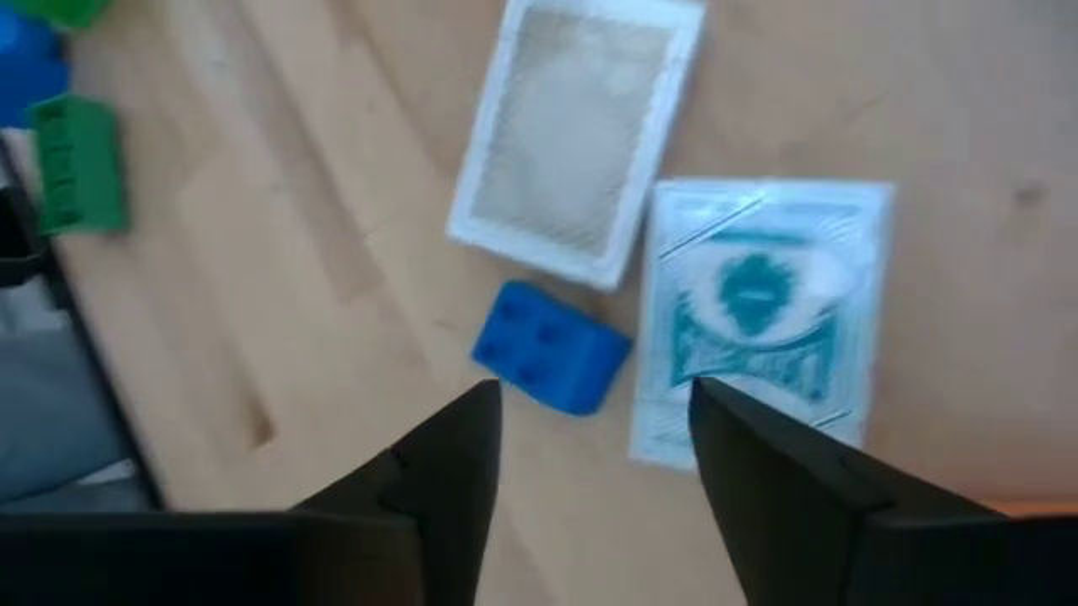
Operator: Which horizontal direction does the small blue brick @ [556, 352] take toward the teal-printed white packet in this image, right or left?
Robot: right
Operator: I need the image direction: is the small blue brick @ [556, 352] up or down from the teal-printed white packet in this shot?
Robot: down
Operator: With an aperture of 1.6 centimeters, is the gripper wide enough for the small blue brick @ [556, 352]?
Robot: no
